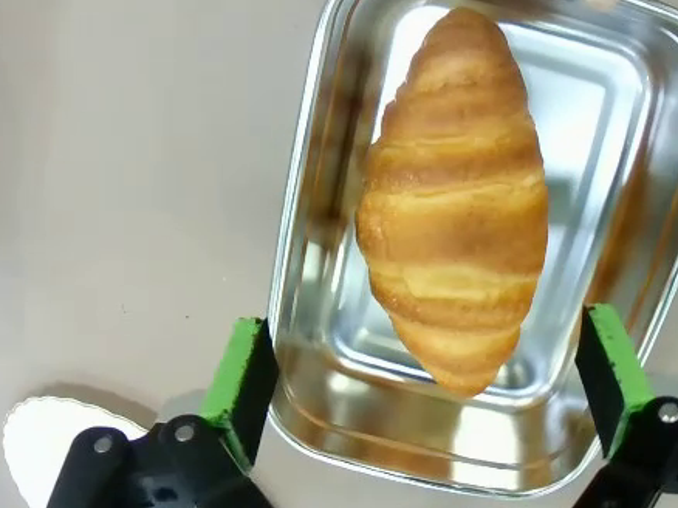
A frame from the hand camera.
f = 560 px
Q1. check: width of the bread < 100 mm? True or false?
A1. true

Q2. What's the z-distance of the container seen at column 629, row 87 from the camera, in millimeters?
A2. 199 mm

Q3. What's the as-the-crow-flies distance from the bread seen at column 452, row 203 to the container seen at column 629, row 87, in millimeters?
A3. 86 mm

